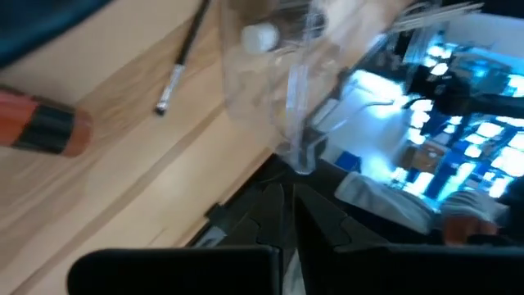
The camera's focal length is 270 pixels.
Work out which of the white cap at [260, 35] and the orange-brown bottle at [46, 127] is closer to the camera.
orange-brown bottle
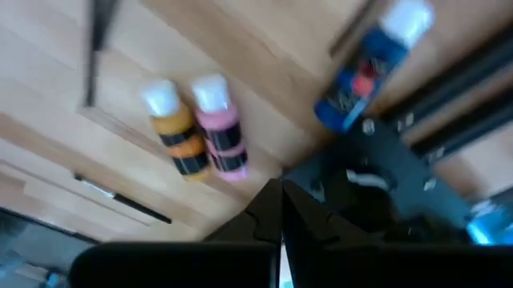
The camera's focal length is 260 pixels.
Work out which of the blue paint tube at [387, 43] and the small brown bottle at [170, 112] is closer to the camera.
blue paint tube
